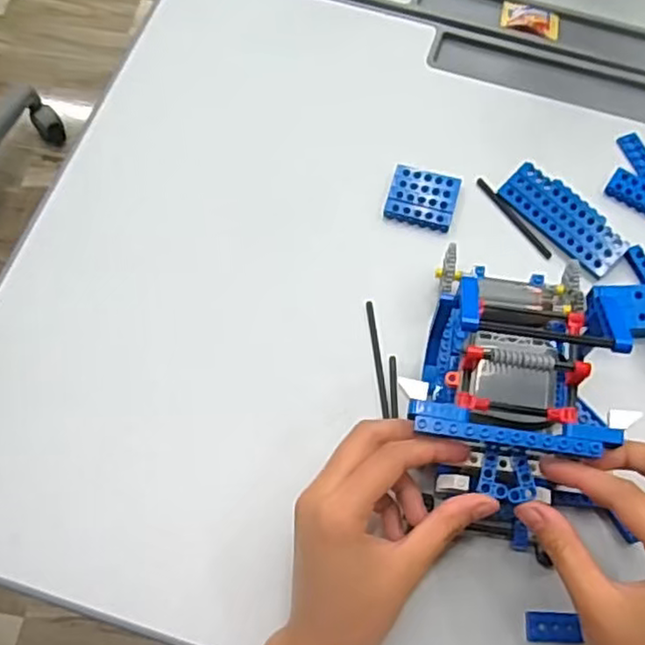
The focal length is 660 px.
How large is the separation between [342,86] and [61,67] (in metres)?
1.069

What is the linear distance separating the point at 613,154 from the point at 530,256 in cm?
10.6

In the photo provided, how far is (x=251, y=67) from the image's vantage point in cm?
52.4

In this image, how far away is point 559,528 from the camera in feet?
1.051

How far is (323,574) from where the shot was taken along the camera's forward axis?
314 mm

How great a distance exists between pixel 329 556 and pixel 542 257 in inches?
10.33

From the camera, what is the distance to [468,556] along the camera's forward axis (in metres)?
0.379

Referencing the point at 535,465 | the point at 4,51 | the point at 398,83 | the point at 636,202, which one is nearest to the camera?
the point at 535,465

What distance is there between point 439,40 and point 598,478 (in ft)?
1.233

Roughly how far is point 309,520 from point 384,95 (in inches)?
13.28

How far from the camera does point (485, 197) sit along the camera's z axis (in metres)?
0.474

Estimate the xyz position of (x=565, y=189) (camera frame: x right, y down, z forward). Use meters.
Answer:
(0.172, -0.091, 0.462)

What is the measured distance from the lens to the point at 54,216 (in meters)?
0.470

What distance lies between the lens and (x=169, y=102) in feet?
1.673

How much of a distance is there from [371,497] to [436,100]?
328 mm

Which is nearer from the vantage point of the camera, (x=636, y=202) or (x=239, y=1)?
(x=636, y=202)

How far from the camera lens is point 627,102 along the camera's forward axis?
52.4 cm

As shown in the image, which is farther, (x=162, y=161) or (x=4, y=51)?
(x=4, y=51)

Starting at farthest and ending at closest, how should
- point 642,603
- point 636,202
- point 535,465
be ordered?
point 636,202
point 535,465
point 642,603

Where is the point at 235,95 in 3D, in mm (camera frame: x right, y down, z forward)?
(-62, -165, 516)

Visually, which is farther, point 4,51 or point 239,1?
point 4,51

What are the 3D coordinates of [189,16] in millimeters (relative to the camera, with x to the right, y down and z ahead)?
(-100, -233, 544)

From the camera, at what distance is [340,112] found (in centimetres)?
51.1
